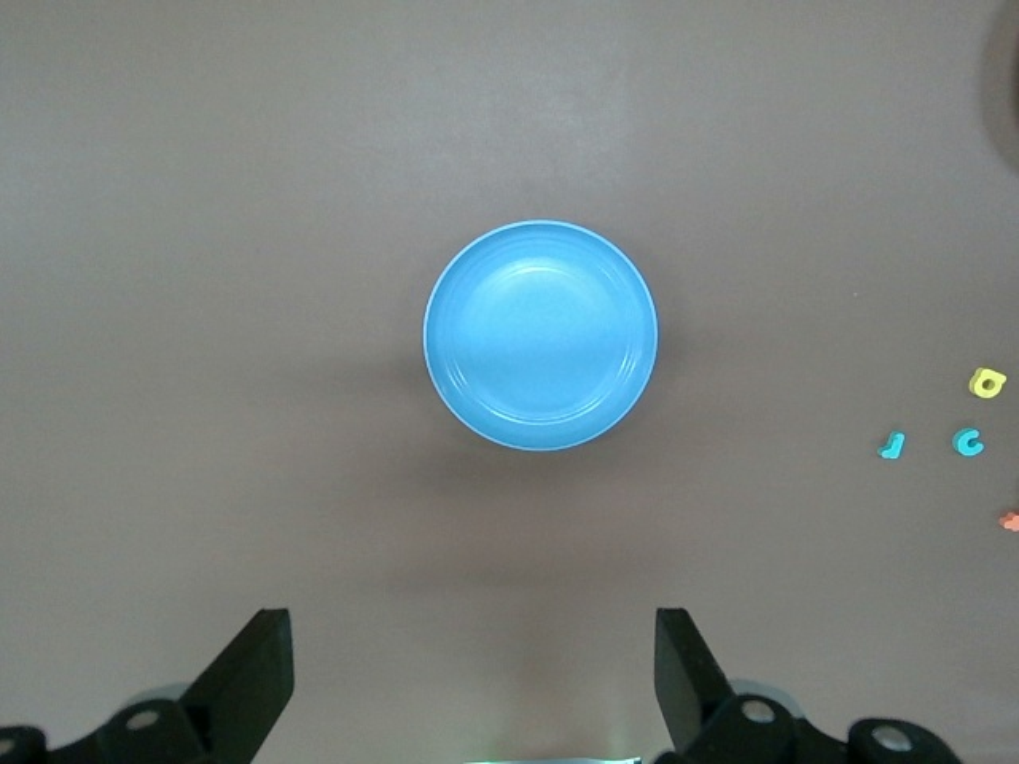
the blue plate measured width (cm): 19.7
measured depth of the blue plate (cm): 53.7
